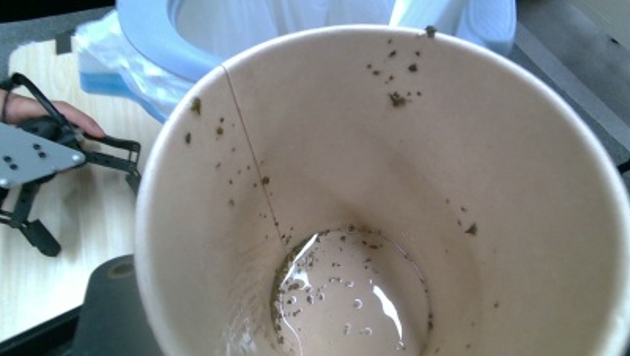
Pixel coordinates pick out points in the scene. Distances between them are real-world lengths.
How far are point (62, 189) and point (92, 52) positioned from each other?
0.258m

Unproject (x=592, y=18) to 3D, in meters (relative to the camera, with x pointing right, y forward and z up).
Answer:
(1.116, 1.352, 0.642)

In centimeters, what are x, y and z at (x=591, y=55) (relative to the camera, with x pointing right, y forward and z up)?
(131.8, 160.6, 58.2)

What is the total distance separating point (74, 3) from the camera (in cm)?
136.1

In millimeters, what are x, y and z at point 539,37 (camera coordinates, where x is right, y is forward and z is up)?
(1102, 1654, 692)

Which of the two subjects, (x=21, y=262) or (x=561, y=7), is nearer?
(x=21, y=262)

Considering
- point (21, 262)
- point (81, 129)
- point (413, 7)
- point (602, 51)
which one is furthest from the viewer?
point (602, 51)

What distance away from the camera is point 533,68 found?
1.548 meters

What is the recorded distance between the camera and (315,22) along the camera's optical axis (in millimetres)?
316

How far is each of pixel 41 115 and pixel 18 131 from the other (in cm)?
4.9

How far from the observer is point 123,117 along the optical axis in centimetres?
45.2

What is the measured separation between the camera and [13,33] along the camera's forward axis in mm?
1437

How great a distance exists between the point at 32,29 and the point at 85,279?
164.5 cm

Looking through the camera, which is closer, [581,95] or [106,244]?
[106,244]

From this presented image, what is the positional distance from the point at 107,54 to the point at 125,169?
179 mm

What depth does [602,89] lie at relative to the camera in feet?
4.922

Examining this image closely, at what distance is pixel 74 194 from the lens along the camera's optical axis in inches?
15.41

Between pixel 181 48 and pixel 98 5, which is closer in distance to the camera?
pixel 181 48

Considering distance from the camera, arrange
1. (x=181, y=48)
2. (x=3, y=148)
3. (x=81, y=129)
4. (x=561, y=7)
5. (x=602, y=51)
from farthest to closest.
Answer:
(x=561, y=7) → (x=602, y=51) → (x=81, y=129) → (x=3, y=148) → (x=181, y=48)

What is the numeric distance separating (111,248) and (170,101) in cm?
25.8

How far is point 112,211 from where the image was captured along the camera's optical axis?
0.383 m

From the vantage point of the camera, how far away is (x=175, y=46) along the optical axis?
16.4 centimetres

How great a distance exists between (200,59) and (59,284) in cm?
31.8
